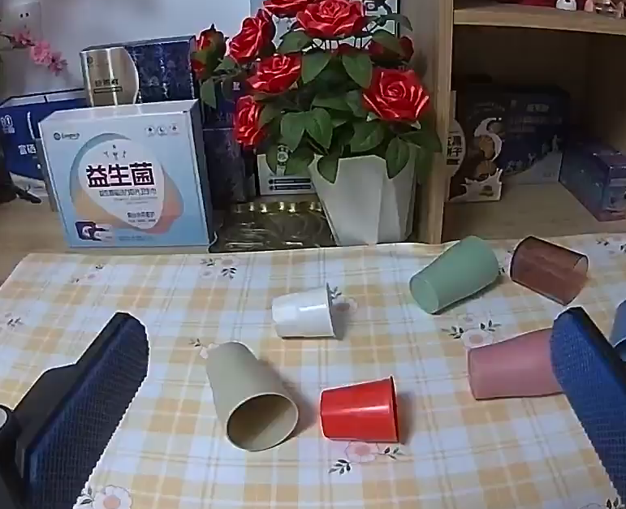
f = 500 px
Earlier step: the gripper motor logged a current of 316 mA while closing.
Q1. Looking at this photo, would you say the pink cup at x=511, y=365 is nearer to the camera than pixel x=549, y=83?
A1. yes

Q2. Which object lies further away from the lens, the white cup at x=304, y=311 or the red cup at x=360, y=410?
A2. the white cup

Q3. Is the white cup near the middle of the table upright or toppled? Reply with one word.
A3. Toppled

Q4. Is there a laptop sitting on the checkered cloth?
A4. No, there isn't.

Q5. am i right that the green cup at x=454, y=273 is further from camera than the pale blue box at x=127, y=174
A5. no

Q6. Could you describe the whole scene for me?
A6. Several cups in different colours are scattered over a checkered, flowery tablecloth, with two dark gripper fingers reaching in from the sides. Behind them are a pot of red roses, some printed boxes and a wooden shelf.

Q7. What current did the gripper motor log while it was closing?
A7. The gripper motor logged a current of 316 mA.

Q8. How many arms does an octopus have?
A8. An octopus has eight arms.

